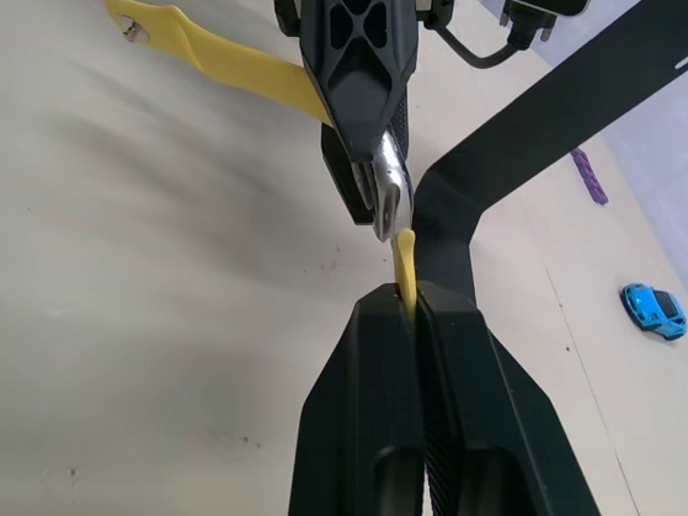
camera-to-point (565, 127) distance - 253 millimetres
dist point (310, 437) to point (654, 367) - 461 millimetres
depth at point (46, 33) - 180 millimetres
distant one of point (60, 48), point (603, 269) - point (603, 269)
